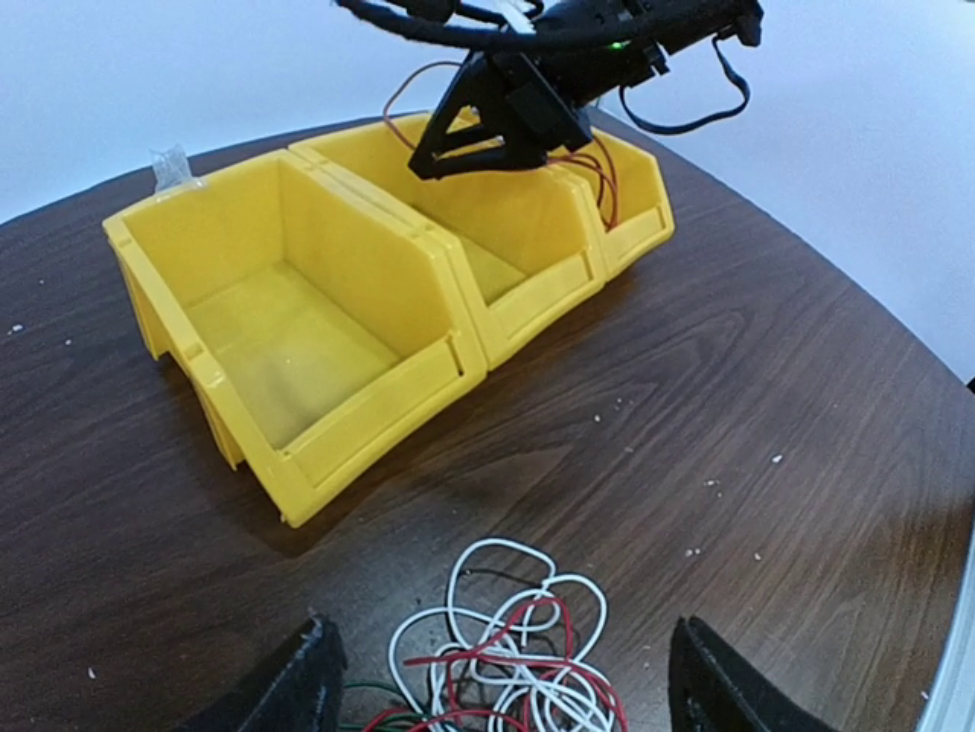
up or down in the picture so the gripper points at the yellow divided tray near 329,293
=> Up
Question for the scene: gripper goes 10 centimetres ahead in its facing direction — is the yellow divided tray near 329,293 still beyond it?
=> Yes
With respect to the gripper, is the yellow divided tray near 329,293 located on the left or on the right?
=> Left
